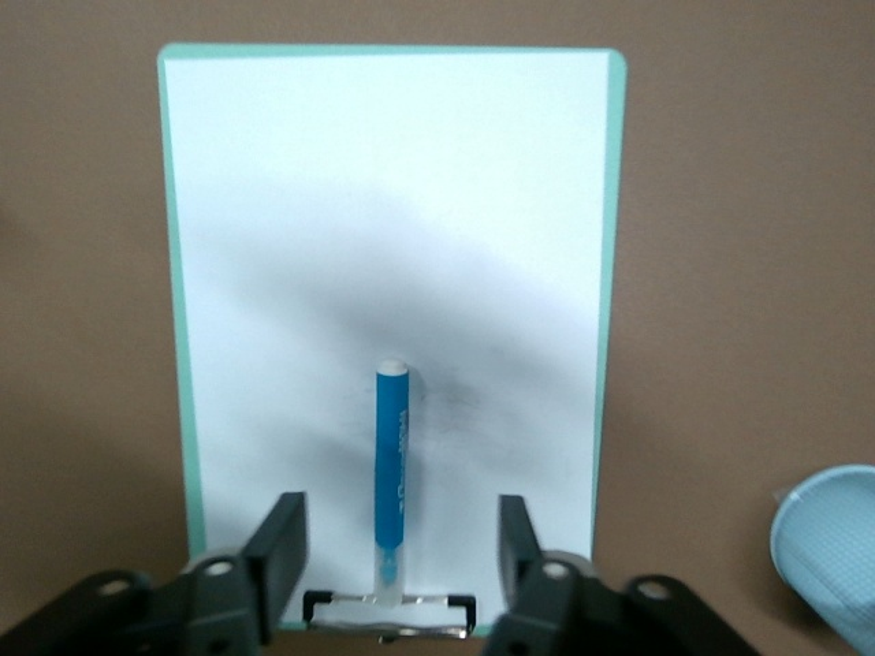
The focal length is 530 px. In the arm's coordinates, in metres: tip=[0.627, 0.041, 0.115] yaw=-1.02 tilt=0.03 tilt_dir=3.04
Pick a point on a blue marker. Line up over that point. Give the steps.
Blue marker: at (393, 379)
Going straight down, the gripper lands at: (422, 413)
Gap right in the image: about -0.013 m
Gap up in the image: about 0.022 m
Image right, in the arm's axes = (cos(yaw), sin(yaw)) = (cos(-1.02), sin(-1.02)) = (0.523, -0.852)
Image up, in the arm's axes = (-sin(yaw), cos(yaw)) = (0.852, 0.523)
Move = gap right * image right + gap up * image up = -0.013 * (0.523, -0.852) + 0.022 * (0.852, 0.523) = (0.012, 0.023) m
New position = tip + move = (0.627, 0.041) + (0.012, 0.023) = (0.639, 0.064) m
Distance to move = sqrt(0.012^2 + 0.023^2) = 0.026 m
Lined up before the move (within 0.02 m)? 0.026 >= 0.02, so no
